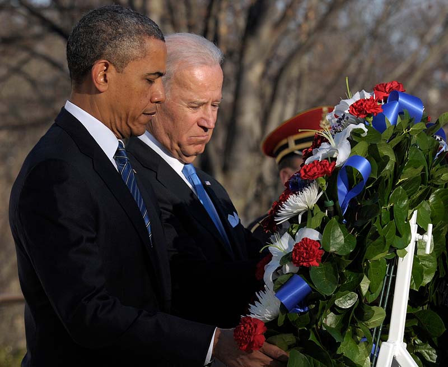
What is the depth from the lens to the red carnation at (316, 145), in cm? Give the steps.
Opposite edges: (303, 160), (327, 139)
True size across the line of sight ≈ 11.3 cm
Apparent size = √((327 - 303)² + (160 - 139)²) = 32 px
Focal length ≈ 1400 px
Distance = focal length × true size / apparent size = 1400 × 11.3 / 32 = 494.4 cm
